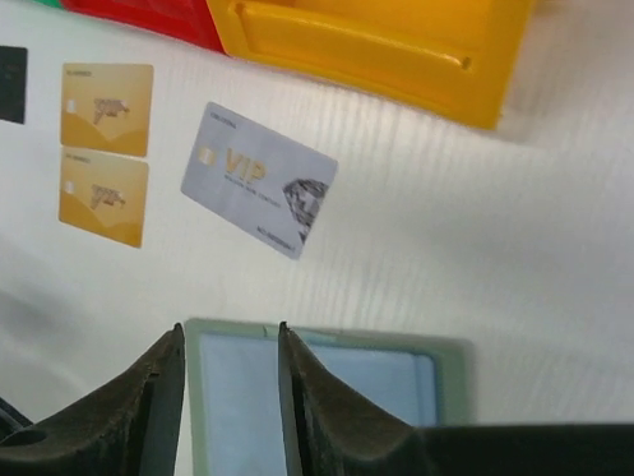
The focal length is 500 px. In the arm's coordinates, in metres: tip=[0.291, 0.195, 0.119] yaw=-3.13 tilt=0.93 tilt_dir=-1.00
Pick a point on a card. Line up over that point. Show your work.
Card: pixel (257, 178)
Spot straight below the gripper: (368, 294)
Gap right in the picture ≈ -0.061 m
Gap up in the picture ≈ 0.056 m
Picture right, in the arm's axes = (cos(yaw), sin(yaw)) = (cos(-3.13), sin(-3.13)) = (-1.000, -0.012)
Picture up, in the arm's axes = (-sin(yaw), cos(yaw)) = (0.012, -1.000)
Move = gap right × picture right + gap up × picture up = -0.061 × (-1.000, -0.012) + 0.056 × (0.012, -1.000) = (0.062, -0.055) m
Goal = tip + move = (0.291, 0.195) + (0.062, -0.055) = (0.353, 0.140) m
Length of the move = √(0.062² + (-0.055)²) = 0.083 m
Lined up already (within 0.02 m)? 0.083 ≥ 0.02, so no
